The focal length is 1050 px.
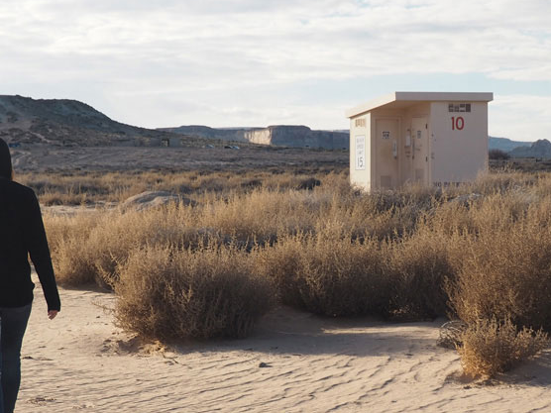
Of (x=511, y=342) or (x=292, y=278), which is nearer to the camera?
(x=511, y=342)

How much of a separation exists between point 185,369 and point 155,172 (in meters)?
45.9

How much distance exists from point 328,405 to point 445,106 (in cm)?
1636

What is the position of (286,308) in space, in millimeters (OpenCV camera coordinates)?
(132, 1179, 12045)

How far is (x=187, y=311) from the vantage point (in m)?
10.0

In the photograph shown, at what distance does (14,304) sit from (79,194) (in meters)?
29.4

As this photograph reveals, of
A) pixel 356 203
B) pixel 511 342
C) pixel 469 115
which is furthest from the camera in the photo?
pixel 469 115

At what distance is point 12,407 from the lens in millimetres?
6340

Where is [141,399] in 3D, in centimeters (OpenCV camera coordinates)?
(-104, 150, 807)

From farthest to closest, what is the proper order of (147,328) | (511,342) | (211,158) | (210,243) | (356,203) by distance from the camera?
(211,158)
(356,203)
(210,243)
(147,328)
(511,342)

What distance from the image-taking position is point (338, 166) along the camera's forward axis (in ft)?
199

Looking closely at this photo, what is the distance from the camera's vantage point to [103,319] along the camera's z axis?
38.8 ft

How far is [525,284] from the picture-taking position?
9.27 metres

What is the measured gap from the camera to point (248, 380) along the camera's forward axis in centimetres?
861

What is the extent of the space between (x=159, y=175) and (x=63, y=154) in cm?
2931

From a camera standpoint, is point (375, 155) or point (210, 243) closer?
point (210, 243)

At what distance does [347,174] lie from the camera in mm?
37456

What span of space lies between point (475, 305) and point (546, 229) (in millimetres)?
1645

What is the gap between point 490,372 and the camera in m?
8.07

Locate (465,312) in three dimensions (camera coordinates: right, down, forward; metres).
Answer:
(1.74, 0.97, 9.51)

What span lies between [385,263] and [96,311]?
352 cm

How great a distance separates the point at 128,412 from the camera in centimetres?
766

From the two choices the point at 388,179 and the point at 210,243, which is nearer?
the point at 210,243
